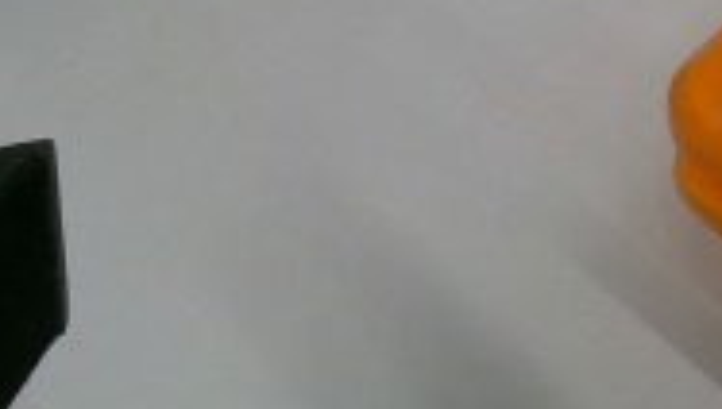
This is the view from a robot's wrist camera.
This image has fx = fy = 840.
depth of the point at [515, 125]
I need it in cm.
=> 22.5
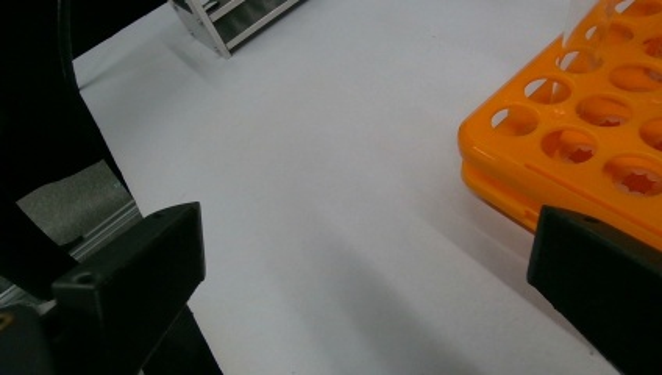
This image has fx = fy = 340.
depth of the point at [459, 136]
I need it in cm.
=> 14.8
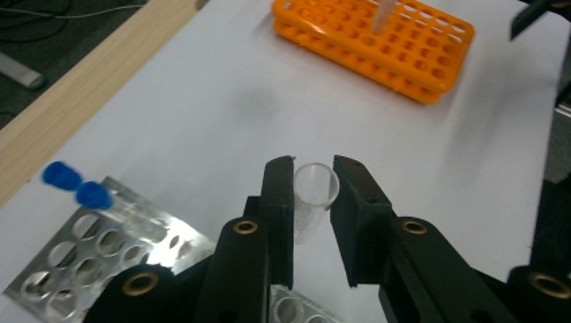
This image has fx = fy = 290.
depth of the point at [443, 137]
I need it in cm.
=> 35.8
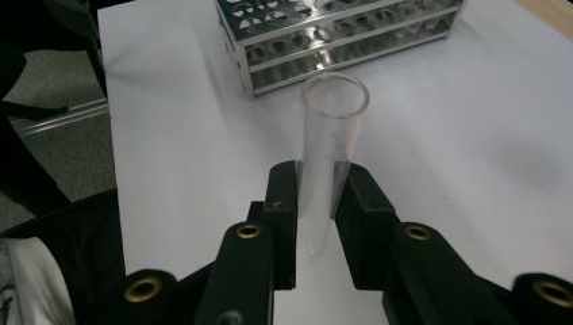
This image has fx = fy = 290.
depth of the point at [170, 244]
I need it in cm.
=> 23.3
